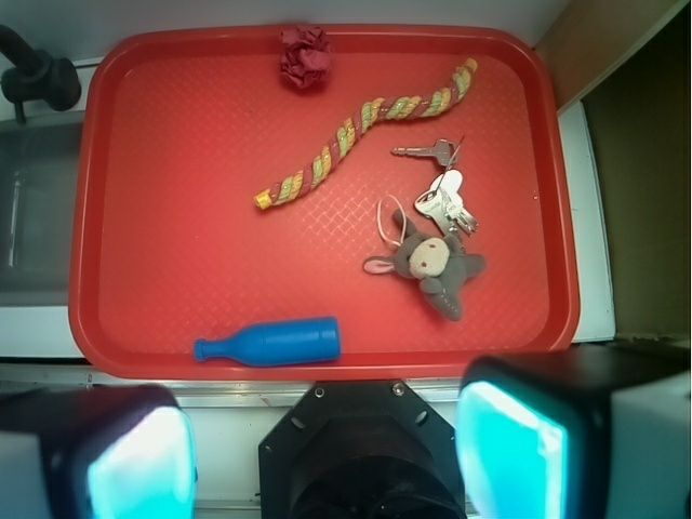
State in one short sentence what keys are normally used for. They are normally used for opening and closing locks.
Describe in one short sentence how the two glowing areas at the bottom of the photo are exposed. They are very bright and overexposed, with a cyan-white glow.
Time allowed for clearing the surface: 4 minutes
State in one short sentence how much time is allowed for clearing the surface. The time allowed is 4 minutes.
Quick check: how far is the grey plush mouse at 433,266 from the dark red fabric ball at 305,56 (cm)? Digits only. 19.7
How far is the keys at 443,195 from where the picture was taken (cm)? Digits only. 29.4
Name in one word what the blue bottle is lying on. Tray
